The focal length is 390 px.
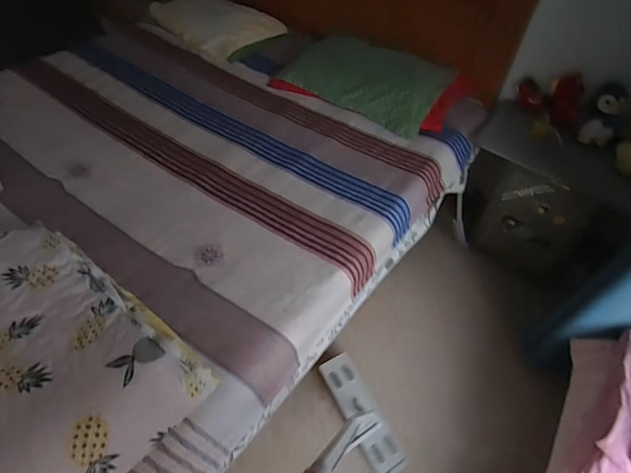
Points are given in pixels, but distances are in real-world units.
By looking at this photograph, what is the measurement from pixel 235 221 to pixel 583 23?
1.481m

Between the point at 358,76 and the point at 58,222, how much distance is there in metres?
1.164

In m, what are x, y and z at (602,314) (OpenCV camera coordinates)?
(0.914, 0.249, 1.170)

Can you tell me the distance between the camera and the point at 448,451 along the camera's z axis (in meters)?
1.373

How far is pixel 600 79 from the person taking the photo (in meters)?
1.446

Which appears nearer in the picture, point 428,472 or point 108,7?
point 428,472

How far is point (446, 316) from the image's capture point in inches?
67.71

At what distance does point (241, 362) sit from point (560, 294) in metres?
1.405

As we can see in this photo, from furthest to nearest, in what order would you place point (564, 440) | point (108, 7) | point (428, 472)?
point (108, 7), point (428, 472), point (564, 440)

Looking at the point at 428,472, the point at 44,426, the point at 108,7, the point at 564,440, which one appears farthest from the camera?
the point at 108,7

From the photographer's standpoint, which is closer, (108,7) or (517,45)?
(517,45)

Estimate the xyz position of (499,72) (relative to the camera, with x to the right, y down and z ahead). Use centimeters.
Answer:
(77.1, -68.5, 157.1)

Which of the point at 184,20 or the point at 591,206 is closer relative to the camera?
the point at 591,206

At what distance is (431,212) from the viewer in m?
1.463

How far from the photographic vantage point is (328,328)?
115.2cm

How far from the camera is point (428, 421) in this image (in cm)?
138.9

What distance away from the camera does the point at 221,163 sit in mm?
1382

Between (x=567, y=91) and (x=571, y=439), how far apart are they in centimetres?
129.1

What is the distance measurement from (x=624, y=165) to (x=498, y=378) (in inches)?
38.03

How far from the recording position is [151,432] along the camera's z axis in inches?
29.45

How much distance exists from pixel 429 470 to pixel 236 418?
0.756 metres

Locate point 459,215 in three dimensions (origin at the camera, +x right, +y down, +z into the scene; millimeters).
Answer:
(613, -90, 1606)

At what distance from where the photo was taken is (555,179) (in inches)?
56.19
